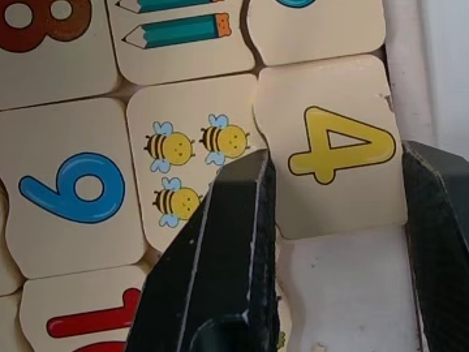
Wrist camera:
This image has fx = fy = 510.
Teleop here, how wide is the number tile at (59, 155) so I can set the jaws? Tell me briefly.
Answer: That'd be about 2.6 centimetres.
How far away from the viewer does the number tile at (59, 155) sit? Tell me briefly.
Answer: Roughly 10.5 centimetres.
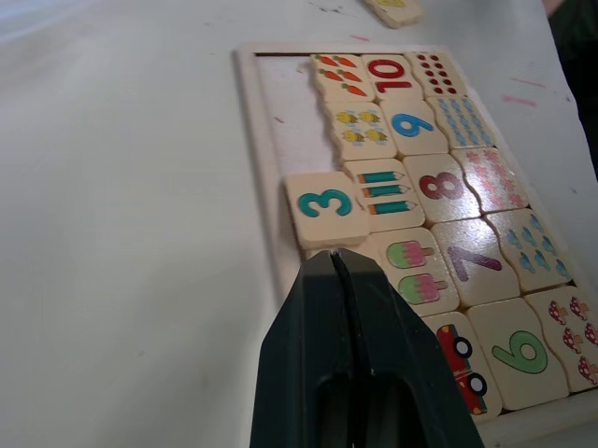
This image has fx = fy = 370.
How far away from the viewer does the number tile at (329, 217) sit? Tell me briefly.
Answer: Roughly 14.9 centimetres.
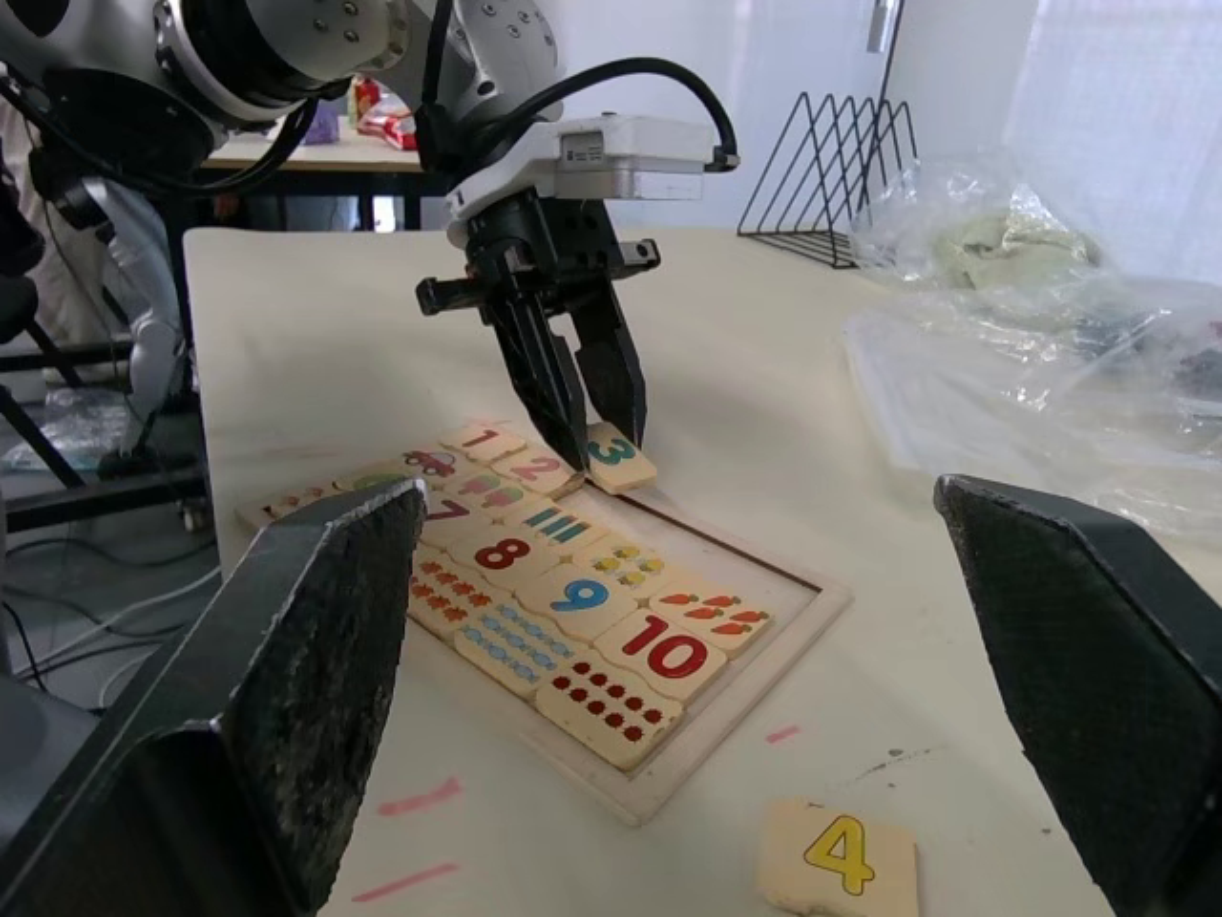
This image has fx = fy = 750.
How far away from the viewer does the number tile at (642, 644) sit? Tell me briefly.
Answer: Roughly 23.6 centimetres.
